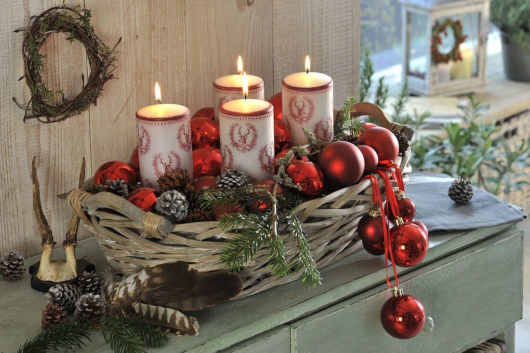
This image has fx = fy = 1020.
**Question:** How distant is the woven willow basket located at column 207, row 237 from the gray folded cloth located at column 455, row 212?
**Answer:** ~0.45 meters

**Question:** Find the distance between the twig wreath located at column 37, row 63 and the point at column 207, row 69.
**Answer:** ~0.30 meters

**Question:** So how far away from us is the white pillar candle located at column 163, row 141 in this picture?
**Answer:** ~1.32 meters

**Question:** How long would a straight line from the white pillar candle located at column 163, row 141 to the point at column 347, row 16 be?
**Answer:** ~0.50 meters

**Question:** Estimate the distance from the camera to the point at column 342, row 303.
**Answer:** ~1.36 meters

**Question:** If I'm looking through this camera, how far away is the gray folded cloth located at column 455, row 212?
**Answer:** ~1.53 meters

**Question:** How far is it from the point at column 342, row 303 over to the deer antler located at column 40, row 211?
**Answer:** ~0.42 meters

